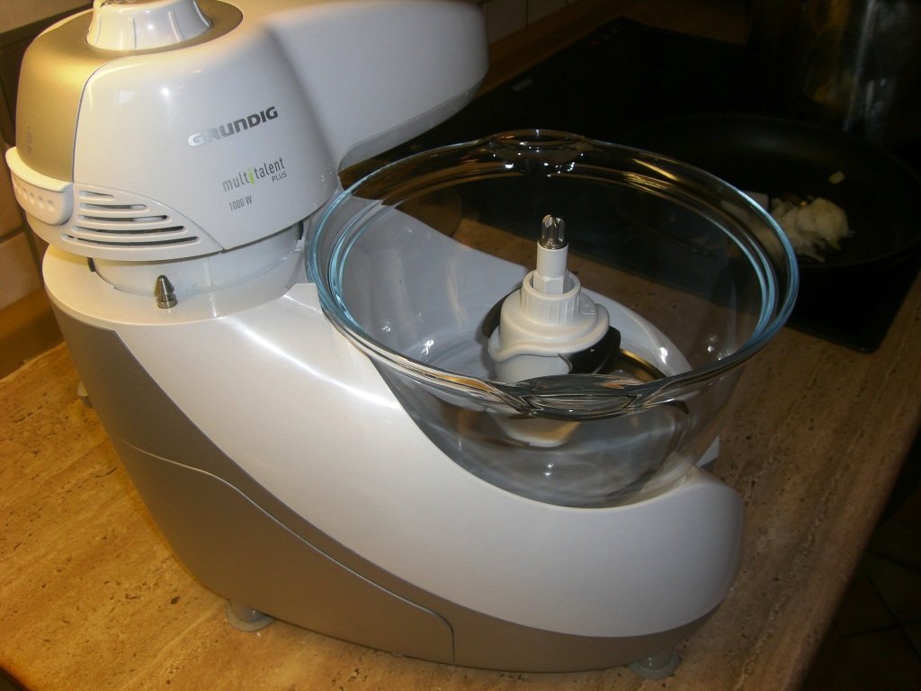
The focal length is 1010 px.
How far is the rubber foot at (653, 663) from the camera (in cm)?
53.9
